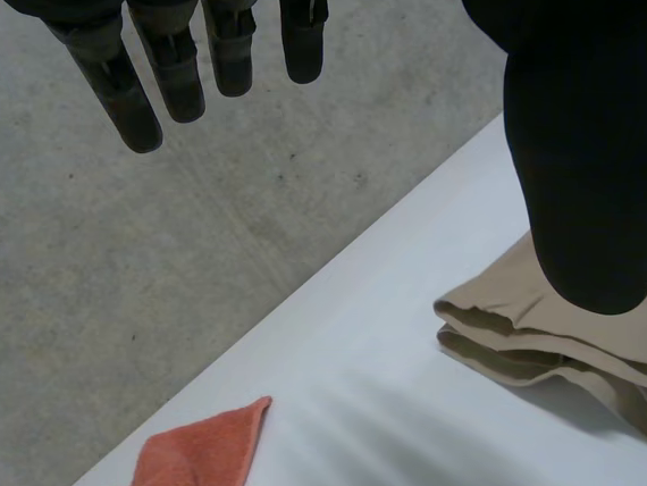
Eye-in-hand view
**Which has the lower depth value, the spot at 261,33 or the spot at 274,430? Reply in plain English.**
Weighing the spot at 261,33 against the spot at 274,430 for camera distance, the nearer is the spot at 274,430.

**The spot at 450,327 from the spot at 211,394, distance? In cm, please. Reply in plain English.**
A straight line from the spot at 450,327 to the spot at 211,394 would be 32.5cm long.

**Depth to the spot at 450,327, please. In cm, please. Reply in plain English.**
Seen from the camera, the spot at 450,327 lies at a depth of 34.0cm.

**How far is the spot at 153,190 away from the spot at 261,33? In cm, please. Reply in plain English.**
The Euclidean distance from the spot at 153,190 to the spot at 261,33 measures 29.0cm.

**which of the spot at 279,351 and the spot at 153,190 does the camera see from farther away
Reply in plain English.**
Comparing the spot at 153,190 and the spot at 279,351, the more distant object is the spot at 153,190.

